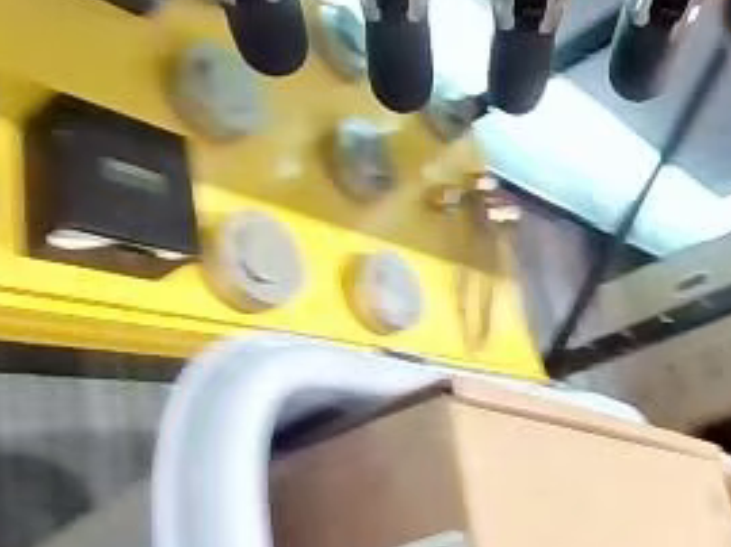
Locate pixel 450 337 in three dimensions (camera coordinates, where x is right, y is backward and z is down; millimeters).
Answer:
(87, -846, 65)

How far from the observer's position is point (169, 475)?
0.293 metres

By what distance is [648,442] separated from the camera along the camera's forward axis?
0.385 metres

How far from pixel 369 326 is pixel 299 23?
1.948ft

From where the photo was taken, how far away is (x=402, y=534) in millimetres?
284

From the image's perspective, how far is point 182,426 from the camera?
0.299 meters

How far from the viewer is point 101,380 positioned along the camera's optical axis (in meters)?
0.797

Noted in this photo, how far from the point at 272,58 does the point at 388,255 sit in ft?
2.041

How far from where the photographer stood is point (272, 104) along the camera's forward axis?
78.6cm

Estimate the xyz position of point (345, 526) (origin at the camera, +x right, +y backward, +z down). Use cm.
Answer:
(-0.6, -29.7, 8.9)

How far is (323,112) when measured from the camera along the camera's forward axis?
0.841 m

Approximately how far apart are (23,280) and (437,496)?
355 millimetres

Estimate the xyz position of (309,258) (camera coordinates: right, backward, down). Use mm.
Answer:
(-45, -740, -12)

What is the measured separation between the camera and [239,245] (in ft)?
2.165

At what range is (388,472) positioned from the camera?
29.5 centimetres

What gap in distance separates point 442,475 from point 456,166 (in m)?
0.741

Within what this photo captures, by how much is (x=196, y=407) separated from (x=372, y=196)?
55.9cm

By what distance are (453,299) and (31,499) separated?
1.378ft
